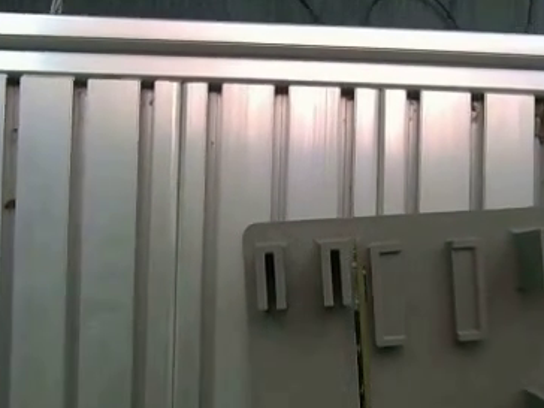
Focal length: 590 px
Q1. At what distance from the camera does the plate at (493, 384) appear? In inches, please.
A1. about 13.0 inches

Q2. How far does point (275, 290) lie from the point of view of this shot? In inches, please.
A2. about 13.1 inches

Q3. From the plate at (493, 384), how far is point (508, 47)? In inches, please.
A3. about 8.0 inches

